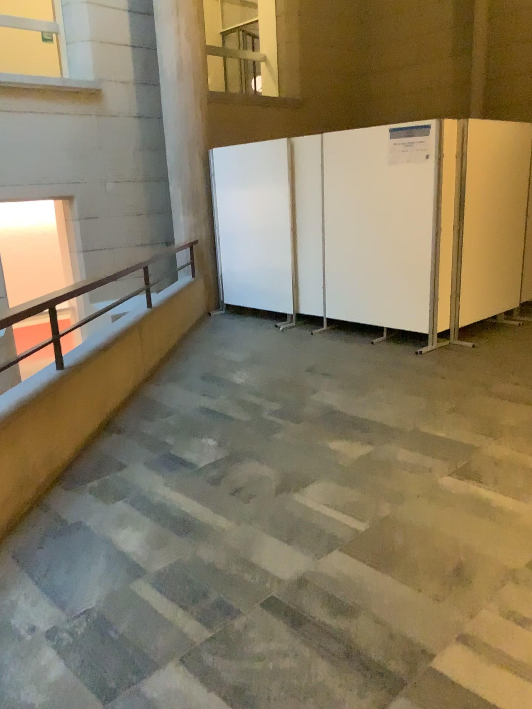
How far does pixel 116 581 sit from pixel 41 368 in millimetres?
1383

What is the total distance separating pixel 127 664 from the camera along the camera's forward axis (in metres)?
1.89

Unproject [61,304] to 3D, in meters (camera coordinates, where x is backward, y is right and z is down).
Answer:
(-3.51, -1.21, -0.25)

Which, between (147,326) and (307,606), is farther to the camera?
(147,326)

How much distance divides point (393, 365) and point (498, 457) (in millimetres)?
1723

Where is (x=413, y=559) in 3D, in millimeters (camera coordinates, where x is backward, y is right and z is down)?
(-2338, 588, 846)

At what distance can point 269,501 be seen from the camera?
2.85 m

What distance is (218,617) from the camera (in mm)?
2074

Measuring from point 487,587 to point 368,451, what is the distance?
4.00 ft

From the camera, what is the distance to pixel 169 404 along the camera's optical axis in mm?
4199

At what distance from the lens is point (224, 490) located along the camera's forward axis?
117 inches

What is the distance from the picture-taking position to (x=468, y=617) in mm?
2010

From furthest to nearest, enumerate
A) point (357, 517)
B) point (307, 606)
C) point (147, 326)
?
point (147, 326) → point (357, 517) → point (307, 606)

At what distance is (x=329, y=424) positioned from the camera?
373cm

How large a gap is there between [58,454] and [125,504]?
571 millimetres

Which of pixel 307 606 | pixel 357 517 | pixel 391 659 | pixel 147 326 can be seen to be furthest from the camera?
pixel 147 326

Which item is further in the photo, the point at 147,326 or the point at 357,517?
the point at 147,326

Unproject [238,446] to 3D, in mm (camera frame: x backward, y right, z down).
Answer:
(-3486, -157, 588)

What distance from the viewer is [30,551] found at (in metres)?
2.52

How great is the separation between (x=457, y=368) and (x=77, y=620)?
349 cm

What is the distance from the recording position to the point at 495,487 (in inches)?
112

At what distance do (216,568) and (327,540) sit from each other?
19.2 inches
